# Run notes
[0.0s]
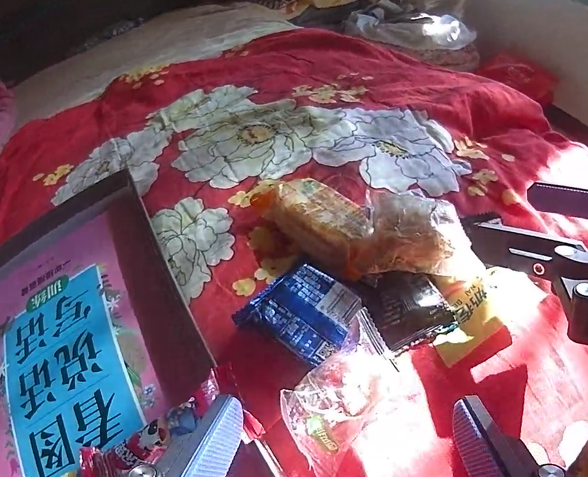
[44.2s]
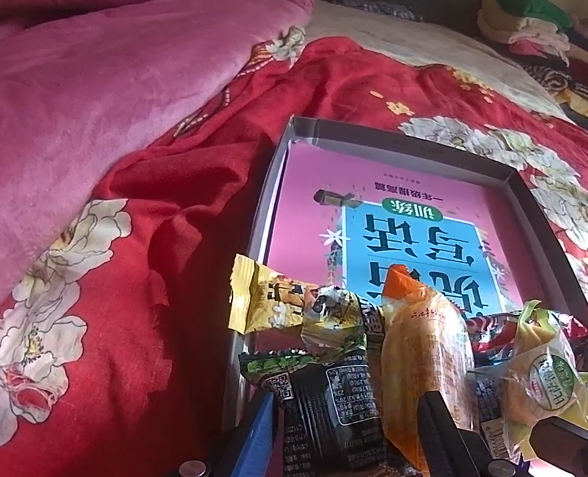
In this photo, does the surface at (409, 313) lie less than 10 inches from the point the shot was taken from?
yep

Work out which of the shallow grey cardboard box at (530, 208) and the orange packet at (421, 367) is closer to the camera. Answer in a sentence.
Between the shallow grey cardboard box at (530, 208) and the orange packet at (421, 367), the one that comes first in depth is the orange packet.

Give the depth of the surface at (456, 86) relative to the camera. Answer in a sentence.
Measured from the camera, the surface at (456, 86) is 22.4 inches away.

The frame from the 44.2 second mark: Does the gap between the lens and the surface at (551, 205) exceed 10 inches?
yep

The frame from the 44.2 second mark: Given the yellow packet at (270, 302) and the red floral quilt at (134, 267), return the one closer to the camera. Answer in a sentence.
When the yellow packet at (270, 302) and the red floral quilt at (134, 267) are compared by distance to the camera, the closer is the yellow packet.

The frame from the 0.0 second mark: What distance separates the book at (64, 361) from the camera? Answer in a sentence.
Seen from the camera, the book at (64, 361) lies at a depth of 8.4 inches.

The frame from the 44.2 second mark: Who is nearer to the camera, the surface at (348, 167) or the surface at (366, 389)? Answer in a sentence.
Of the surface at (348, 167) and the surface at (366, 389), the lower depth value goes to the surface at (366, 389).

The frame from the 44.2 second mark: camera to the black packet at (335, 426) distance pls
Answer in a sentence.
The camera is separated from the black packet at (335, 426) by 4.0 inches.

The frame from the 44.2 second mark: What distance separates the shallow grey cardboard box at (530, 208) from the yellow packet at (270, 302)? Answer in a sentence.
The distance separating the shallow grey cardboard box at (530, 208) and the yellow packet at (270, 302) is roughly 10.0 inches.

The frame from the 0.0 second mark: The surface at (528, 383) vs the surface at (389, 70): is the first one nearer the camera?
yep

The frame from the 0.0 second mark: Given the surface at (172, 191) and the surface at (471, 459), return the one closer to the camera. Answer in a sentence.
Looking at the surface at (172, 191) and the surface at (471, 459), what sits nearer the lens is the surface at (471, 459).

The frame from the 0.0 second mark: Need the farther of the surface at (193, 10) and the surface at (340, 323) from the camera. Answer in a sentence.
Comparing the surface at (340, 323) and the surface at (193, 10), the more distant object is the surface at (193, 10).

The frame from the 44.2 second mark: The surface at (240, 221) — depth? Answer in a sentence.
As far as I can tell, the surface at (240, 221) is 9.4 inches from the camera.

